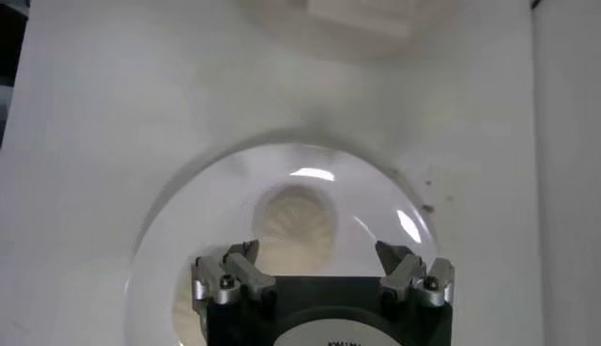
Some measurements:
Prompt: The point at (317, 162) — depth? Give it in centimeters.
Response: The depth is 31.9 cm.

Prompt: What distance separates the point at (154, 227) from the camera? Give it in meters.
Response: 0.282 m from the camera.

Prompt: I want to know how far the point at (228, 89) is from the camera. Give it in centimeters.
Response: The point at (228, 89) sits about 33.7 cm away.

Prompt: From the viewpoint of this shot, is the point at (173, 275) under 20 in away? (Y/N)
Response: Y

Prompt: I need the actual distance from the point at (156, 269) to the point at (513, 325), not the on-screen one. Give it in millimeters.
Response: Best guess: 400 mm.

